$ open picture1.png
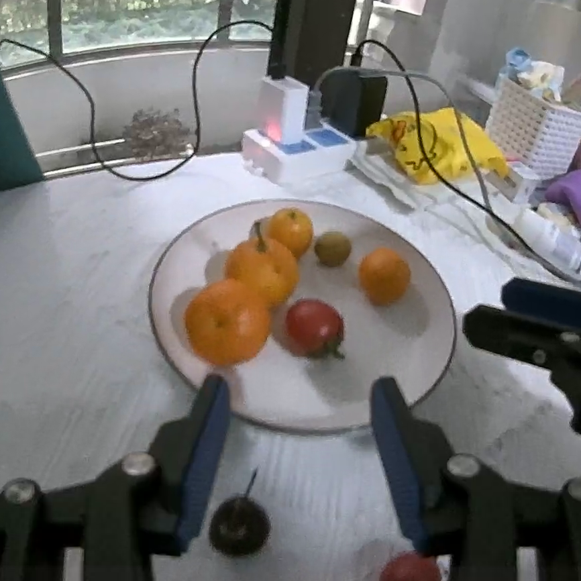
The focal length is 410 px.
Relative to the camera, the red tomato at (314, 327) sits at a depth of 21.3 cm.
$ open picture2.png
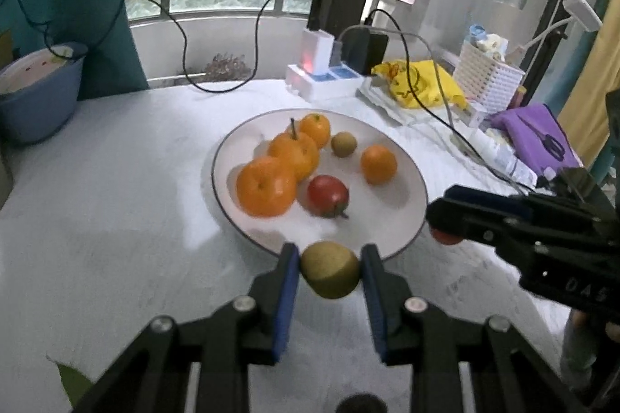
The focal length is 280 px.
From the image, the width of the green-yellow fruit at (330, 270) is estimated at 2.4 cm.
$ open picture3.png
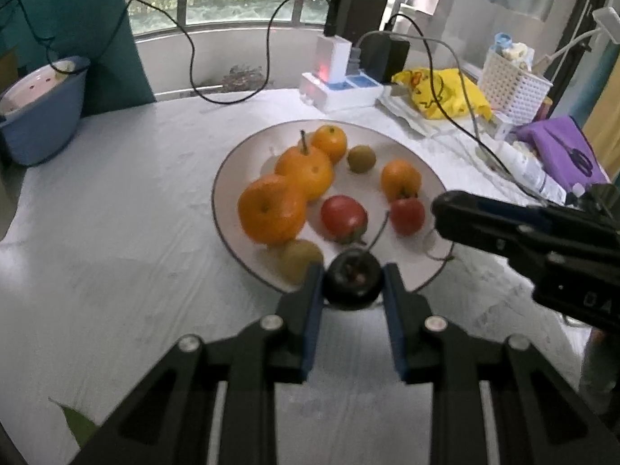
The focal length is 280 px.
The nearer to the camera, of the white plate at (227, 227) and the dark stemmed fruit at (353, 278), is the dark stemmed fruit.
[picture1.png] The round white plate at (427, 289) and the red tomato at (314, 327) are 8.8 cm apart.
